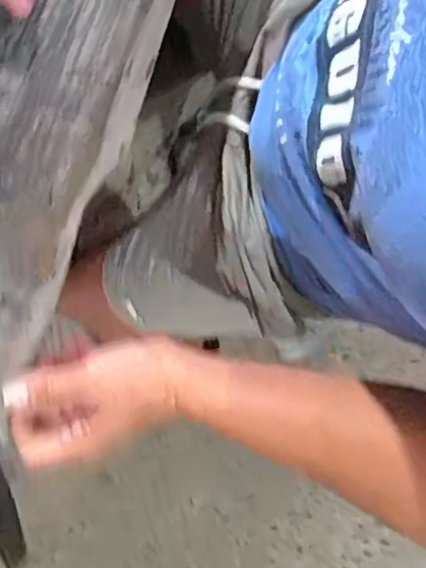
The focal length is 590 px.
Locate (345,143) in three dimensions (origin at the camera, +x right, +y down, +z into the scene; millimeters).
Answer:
(71, -77, 315)

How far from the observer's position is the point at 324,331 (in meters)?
0.551

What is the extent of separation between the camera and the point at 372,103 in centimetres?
28.8

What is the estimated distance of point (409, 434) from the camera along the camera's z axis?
1.349 ft

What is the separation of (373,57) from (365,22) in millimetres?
28

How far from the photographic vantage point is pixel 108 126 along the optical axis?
16.64 inches

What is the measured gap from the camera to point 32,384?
0.424 metres

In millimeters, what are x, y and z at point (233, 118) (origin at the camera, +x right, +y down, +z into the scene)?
(19, -151, 524)

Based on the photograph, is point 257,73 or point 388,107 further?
point 257,73

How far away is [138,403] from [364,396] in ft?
0.498

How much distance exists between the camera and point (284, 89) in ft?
1.329

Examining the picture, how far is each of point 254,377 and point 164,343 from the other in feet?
0.223

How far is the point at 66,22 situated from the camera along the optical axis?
40.1 centimetres

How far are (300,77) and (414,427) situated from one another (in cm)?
23.0

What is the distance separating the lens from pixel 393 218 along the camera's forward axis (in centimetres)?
26.3

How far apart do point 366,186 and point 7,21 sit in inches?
11.31

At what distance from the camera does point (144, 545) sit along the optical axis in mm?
1261

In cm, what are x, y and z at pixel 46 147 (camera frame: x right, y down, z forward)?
(-11.9, -9.7, 40.5)

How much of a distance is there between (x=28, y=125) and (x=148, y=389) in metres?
0.201
